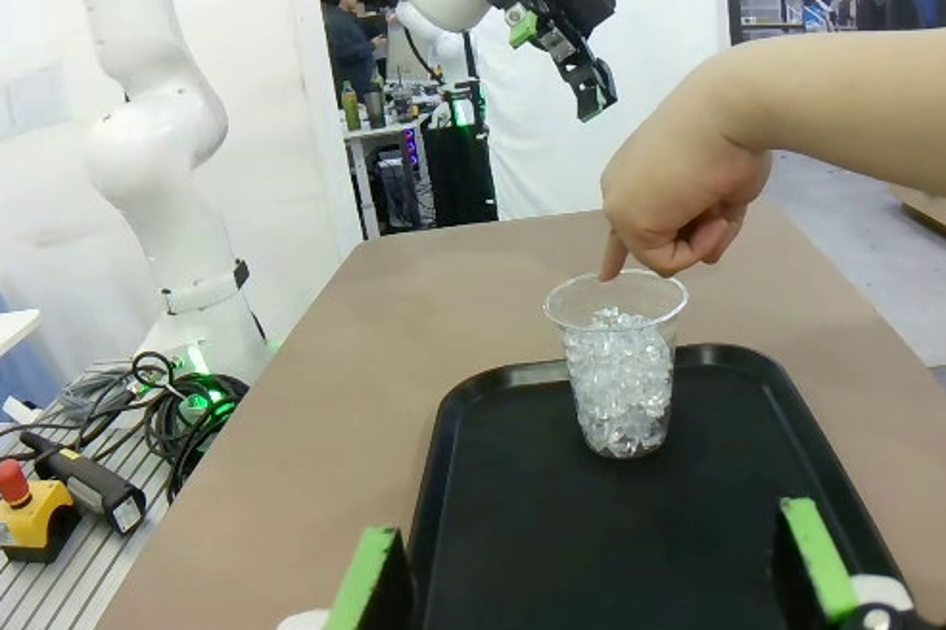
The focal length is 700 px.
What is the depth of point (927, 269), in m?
2.699
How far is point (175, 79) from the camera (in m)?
0.731
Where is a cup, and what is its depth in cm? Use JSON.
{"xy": [616, 363], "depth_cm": 40.5}
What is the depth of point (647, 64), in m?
2.349
